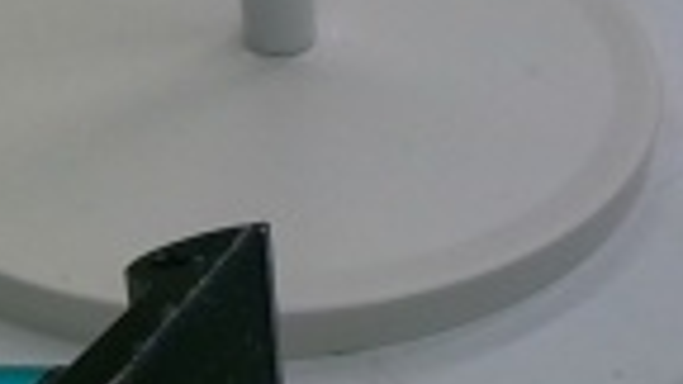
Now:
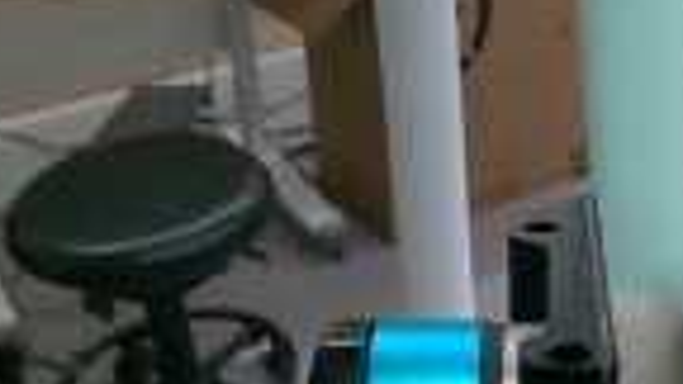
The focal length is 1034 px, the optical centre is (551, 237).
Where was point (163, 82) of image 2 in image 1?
out of view
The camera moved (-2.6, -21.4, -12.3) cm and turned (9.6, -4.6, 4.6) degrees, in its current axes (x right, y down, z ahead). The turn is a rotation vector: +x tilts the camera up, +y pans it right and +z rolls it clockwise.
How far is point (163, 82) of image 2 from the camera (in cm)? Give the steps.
In image 1: out of view, so can't triangulate
Estimated depth ≈ 250.6 cm
